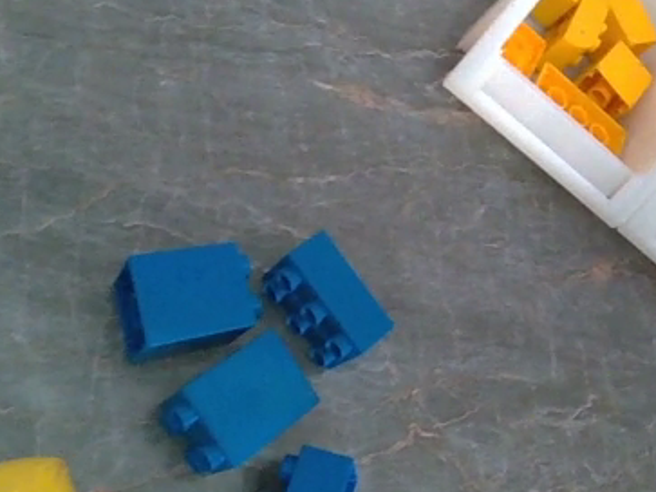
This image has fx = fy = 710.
Find the real distance, not the image one, between the spot at (523, 440) and the spot at (371, 78). Tell me briefly.
Best guess: 19.1cm.

Camera distance of the spot at (564, 163)? Answer in a sentence.
I'd say 34.9cm.

Tell me whether the spot at (349, 243) is closer to the camera than the blue legos at pixel (243, 398). Write 1 for yes and 0 for no.
0

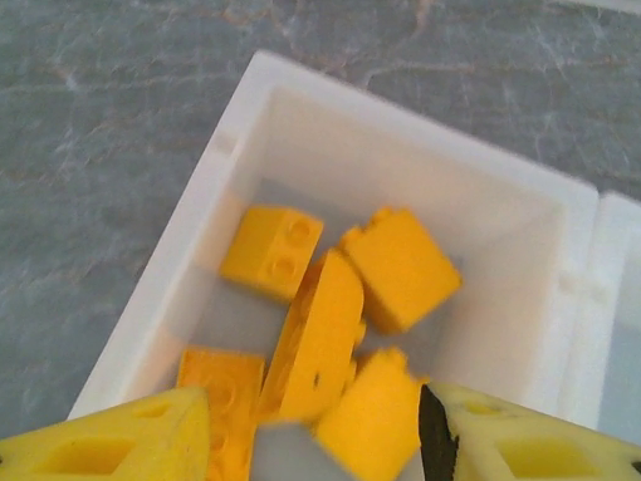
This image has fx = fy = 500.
Find the real distance, not the image one, between the grey tabletop at pixel (33, 113) and the spot at (94, 245). Tell me briefly.
Best guess: 7.0cm.

Camera distance of the spot at (94, 245)? Answer in a sentence.
I'd say 20.8cm.

Tell me whether the blurred brick at pixel (368, 433) is closer to the camera than the grey tabletop at pixel (33, 113). Write 1 for yes and 0 for no.
1

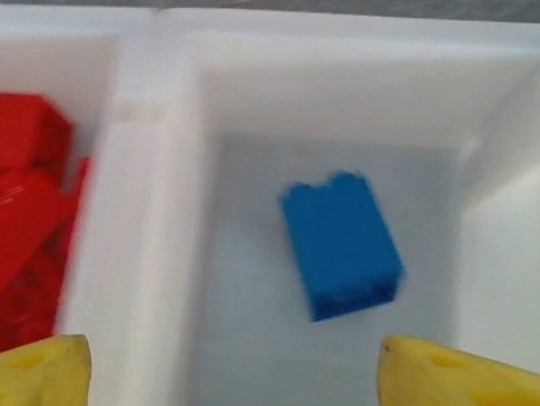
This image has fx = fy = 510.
Find the real distance, not the image one, between the containers at pixel (137, 239) and the spot at (457, 358). Tell me briefly.
Best guess: 8.1cm.

Camera distance of the single blue lego at pixel (337, 244)? Answer in a sentence.
I'd say 17.5cm.

Tell me whether the spot at (457, 358) is closer to the camera than the spot at (364, 344). Write 1 for yes and 0 for no.
1

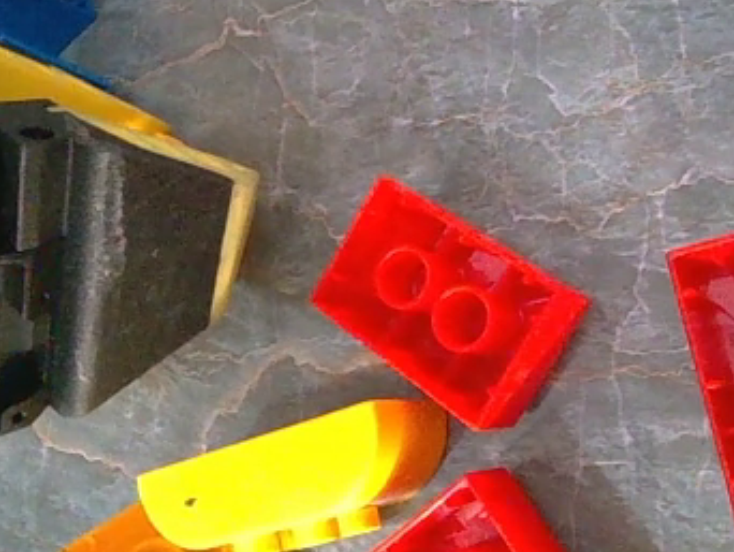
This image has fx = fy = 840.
Find the real distance, not the image one, between the curved yellow lego at pixel (297, 480) and the spot at (131, 196). Tell me briefly.
Best guess: 6.3cm.

Camera distance of the curved yellow lego at pixel (297, 480)? Answer in a sentence.
I'd say 16.7cm.

Tell me whether the spot at (468, 415) is closer to the camera than the spot at (256, 106). Write 1 for yes and 0 for no.
1

